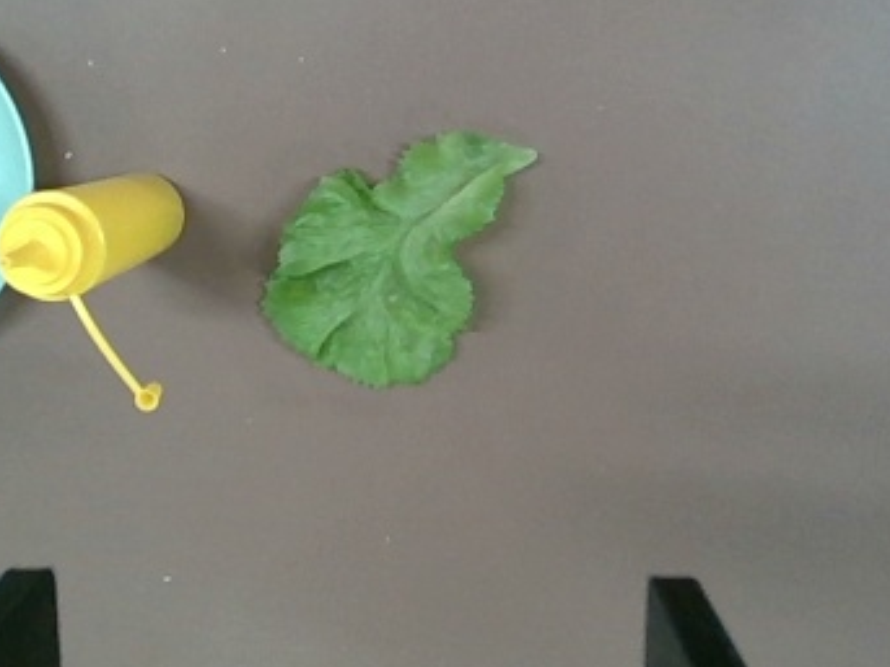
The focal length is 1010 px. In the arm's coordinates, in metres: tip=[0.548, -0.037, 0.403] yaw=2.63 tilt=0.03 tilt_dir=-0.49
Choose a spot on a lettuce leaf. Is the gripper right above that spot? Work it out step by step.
Lettuce leaf: at (382, 263)
Spot straight below the gripper: (418, 259)
Offset right in the image ≈ -0.020 m
Offset up in the image ≈ -0.002 m
Image right, in the arm's axes = (cos(yaw), sin(yaw)) = (cos(2.63), sin(2.63)) = (-0.872, 0.490)
Image up, in the arm's axes = (-sin(yaw), cos(yaw)) = (-0.490, -0.872)
Move = offset right × image right + offset up × image up = -0.020 × (-0.872, 0.490) + (-0.002) × (-0.490, -0.872) = (0.018, -0.008) m
Goal = tip + move = (0.548, -0.037) + (0.018, -0.008) = (0.566, -0.045) m
Distance to move = √(0.018² + (-0.008)²) = 0.01970 m
Lined up (within 0.02 m)? 0.01970 < 0.02, so yes
